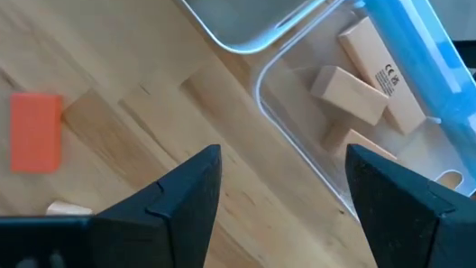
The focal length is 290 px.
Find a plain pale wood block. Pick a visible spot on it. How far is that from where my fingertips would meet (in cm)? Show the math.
Where the fingertips would meet: at (287, 156), depth ≈ 10.9 cm
Plain pale wood block: at (338, 87), depth ≈ 25.0 cm
Forward = object depth - fingertip depth = 25.0 - 10.9 = 14.1 cm
Right of the fingertips ≈ 5.8 cm
Down from the fingertips ≈ -3.4 cm
Total distance = √(forward² + right² + down²) = √(14.1² + 5.8² + (-3.4)²) = 15.6 cm
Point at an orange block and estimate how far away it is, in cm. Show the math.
Location: (35, 106)
Opposite edges: (34, 173), (36, 93)
Size in the image = √((36 - 34)² + (173 - 93)²) = 80 px
Real size ≈ 6.2 cm
Distance = focal length × real size / size in the image = 290 × 6.2 / 80 = 22.5 cm
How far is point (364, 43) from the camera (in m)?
0.27
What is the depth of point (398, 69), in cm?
27.7
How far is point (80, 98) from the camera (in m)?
0.24
